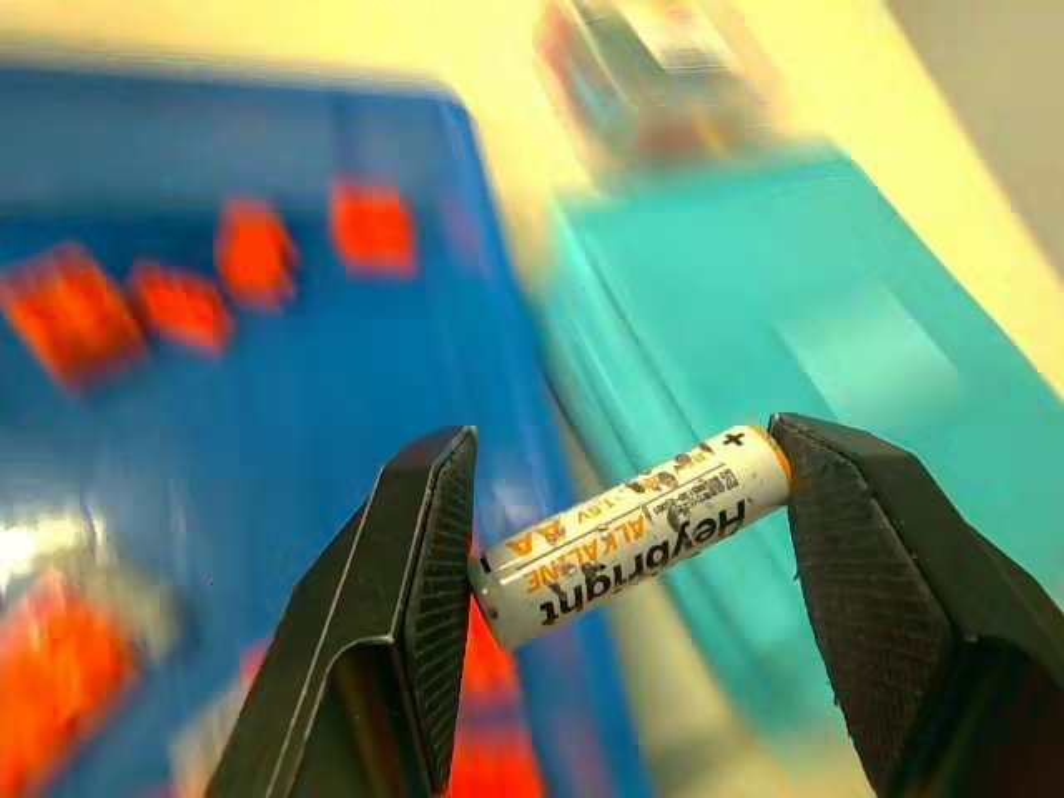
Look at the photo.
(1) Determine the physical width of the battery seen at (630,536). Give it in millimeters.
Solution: Approximately 13 millimeters
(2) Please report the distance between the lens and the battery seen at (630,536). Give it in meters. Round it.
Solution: Approximately 0.09 meters
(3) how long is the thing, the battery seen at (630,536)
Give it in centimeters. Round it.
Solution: Approximately 5 centimeters
